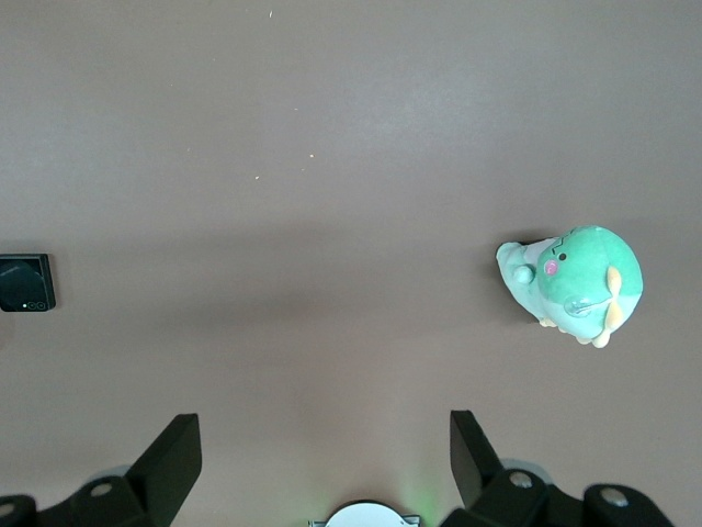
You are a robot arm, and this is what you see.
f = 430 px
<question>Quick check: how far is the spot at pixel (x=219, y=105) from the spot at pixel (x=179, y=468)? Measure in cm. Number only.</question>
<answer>52.1</answer>
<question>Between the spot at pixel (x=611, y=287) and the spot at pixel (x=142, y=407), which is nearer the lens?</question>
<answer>spot at pixel (x=611, y=287)</answer>
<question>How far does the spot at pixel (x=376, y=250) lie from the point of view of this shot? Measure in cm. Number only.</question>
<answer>60.3</answer>
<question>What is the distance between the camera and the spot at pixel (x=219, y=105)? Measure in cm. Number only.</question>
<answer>55.8</answer>
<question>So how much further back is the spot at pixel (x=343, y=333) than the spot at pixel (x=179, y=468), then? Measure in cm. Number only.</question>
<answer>50.2</answer>
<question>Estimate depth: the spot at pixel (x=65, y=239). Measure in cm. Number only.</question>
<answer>60.1</answer>
